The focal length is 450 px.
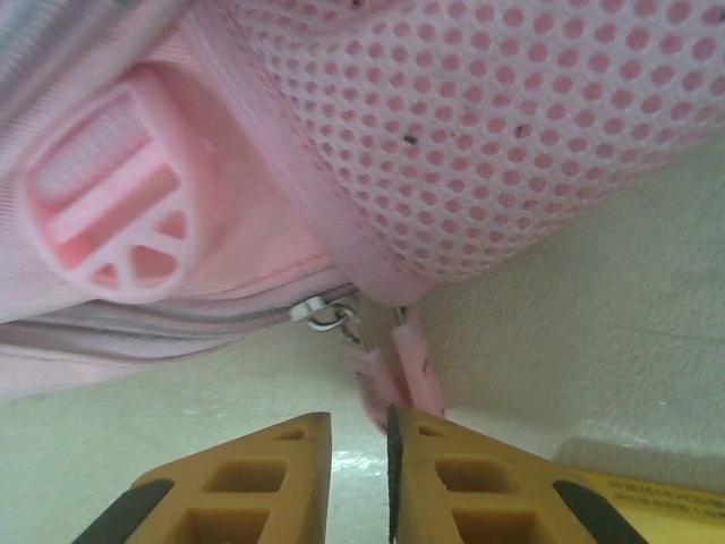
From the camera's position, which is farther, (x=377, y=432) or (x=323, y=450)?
(x=377, y=432)

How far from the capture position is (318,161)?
0.07 m

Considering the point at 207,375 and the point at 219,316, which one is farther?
the point at 207,375

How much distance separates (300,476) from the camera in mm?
65

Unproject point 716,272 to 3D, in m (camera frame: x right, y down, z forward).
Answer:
(0.068, 0.001, 0.084)

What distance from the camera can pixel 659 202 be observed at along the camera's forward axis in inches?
3.32

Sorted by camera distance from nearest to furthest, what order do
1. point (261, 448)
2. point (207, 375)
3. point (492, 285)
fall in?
point (261, 448) < point (492, 285) < point (207, 375)

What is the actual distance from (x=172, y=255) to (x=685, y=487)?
112mm

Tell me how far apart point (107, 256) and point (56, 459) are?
0.10 meters

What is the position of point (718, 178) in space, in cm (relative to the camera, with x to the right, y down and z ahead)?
(6.6, -1.7, 8.1)

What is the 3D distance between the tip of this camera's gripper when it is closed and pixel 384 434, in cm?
1.6

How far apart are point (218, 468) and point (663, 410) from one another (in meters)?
0.09

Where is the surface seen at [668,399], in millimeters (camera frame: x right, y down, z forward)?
(63, 26, 90)

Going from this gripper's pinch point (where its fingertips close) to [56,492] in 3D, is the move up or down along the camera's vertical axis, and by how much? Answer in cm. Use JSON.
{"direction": "down", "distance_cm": 3.6}

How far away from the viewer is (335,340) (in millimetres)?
106

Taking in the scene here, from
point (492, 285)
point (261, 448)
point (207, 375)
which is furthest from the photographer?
point (207, 375)

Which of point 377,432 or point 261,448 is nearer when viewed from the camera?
point 261,448

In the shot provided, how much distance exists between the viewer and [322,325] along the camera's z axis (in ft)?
0.34

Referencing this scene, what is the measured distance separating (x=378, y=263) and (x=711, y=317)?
0.07m

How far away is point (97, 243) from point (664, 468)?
120 millimetres

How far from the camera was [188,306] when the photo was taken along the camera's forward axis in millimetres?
95

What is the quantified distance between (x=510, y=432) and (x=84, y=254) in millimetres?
94

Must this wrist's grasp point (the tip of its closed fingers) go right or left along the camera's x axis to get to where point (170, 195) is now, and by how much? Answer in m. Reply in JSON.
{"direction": "left", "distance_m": 0.033}

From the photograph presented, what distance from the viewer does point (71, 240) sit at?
0.08 m

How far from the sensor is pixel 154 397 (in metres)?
0.12

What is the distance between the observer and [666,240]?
0.09 m

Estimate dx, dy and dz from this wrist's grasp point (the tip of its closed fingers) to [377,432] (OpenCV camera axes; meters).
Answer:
(0.004, 0.005, 0.014)
